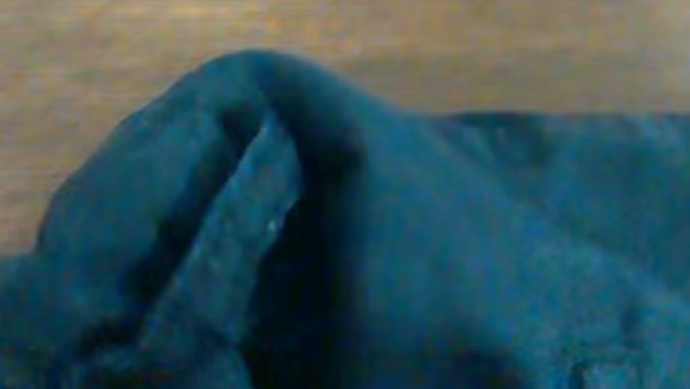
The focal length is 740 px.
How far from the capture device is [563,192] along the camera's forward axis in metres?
0.16

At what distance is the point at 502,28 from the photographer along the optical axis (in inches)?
7.64

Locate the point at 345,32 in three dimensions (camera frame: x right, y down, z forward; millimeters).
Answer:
(0, -39, 177)

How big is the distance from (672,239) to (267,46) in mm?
100

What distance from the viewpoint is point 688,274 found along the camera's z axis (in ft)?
0.52

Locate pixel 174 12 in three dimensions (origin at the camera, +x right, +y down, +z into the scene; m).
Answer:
(-0.038, -0.041, 0.164)

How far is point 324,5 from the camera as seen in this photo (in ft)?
0.58

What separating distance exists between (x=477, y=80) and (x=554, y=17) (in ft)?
0.12

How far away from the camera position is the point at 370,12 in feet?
0.60

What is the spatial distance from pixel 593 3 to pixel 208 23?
11.2 centimetres

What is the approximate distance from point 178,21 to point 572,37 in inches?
4.20

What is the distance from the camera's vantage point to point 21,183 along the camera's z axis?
0.14 meters

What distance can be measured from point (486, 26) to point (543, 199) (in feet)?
0.19

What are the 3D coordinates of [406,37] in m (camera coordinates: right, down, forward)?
(0.015, -0.039, 0.183)

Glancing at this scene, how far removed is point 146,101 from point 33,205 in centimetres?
3.1

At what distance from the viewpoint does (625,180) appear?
0.16 m

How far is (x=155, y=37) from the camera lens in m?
0.16

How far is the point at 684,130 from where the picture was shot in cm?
17.0
